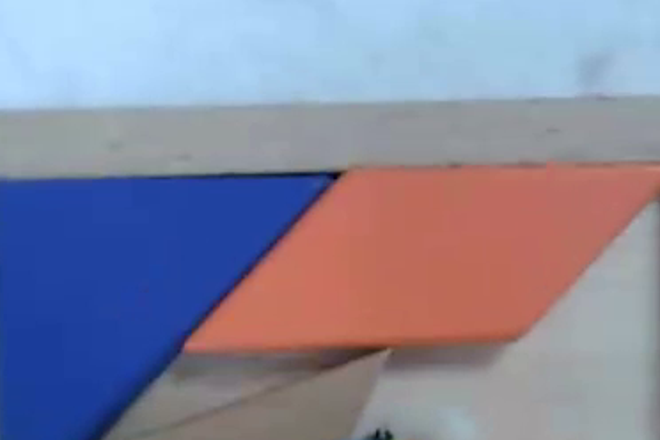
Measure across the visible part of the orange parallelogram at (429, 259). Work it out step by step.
Physical size ≈ 2.5 cm
Edges: (427, 168), (432, 342)
Size in pixels = √((432 - 427)² + (342 - 168)²) = 174 px
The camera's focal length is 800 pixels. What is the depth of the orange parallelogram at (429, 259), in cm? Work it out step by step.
Distance = focal length · physical size / size in pixels = 800 · 2.5 / 174 = 11.5 cm
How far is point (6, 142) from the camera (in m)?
0.113
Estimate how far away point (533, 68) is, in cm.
12.5
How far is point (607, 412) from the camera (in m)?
0.124
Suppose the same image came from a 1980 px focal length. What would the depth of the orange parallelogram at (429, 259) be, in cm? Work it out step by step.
Distance = focal length · physical size / size in pixels = 1980 · 2.5 / 174 = 28.4 cm
